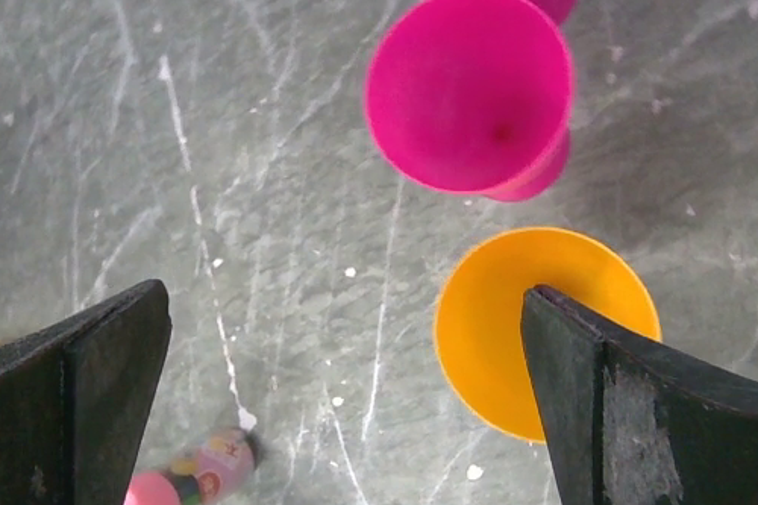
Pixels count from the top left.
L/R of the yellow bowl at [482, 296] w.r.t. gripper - Right
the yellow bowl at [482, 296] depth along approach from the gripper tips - 6 cm
